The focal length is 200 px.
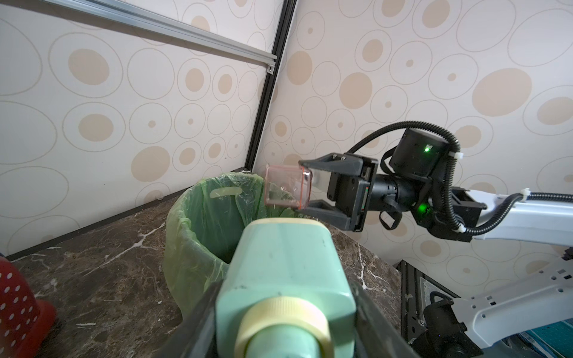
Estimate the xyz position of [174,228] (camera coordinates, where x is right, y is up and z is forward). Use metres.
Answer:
(-0.132, -0.056, 0.242)

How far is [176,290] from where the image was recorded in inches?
9.54

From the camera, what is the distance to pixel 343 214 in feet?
0.93

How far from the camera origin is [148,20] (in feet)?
1.26

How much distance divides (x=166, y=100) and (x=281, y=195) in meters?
0.45

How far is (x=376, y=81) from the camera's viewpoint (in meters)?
0.63

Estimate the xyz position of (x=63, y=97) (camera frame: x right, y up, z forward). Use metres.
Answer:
(-0.398, 0.138, 0.359)

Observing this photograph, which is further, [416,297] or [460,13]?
[416,297]

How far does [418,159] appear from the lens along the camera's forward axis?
0.28m

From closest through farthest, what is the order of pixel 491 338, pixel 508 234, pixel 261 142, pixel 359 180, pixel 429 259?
1. pixel 359 180
2. pixel 508 234
3. pixel 491 338
4. pixel 429 259
5. pixel 261 142

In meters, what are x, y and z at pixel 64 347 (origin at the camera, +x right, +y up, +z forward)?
(-0.334, -0.240, 0.302)

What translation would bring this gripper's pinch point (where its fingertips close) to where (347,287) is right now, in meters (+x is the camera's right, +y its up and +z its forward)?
(0.025, 0.011, -0.017)

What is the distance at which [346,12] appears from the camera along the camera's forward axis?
24.49 inches

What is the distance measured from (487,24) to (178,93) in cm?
78.6

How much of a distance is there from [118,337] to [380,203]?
0.47 metres

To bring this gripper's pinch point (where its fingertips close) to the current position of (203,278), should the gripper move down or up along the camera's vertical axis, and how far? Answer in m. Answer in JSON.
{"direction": "down", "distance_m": 0.051}

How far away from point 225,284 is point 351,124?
0.71 metres

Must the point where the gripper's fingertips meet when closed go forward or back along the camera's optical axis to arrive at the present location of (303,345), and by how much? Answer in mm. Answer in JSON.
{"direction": "back", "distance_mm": 32}

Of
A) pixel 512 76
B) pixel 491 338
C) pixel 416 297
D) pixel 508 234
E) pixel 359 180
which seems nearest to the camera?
pixel 359 180

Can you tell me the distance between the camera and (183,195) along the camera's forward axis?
29.2cm

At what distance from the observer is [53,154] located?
38.5 centimetres

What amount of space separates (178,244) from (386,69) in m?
0.69

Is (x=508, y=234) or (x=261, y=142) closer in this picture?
(x=508, y=234)

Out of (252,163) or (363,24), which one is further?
(252,163)

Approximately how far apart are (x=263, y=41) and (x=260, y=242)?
758 mm

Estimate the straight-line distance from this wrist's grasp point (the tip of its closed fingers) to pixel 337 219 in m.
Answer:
0.20

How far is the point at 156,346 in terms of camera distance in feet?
1.10
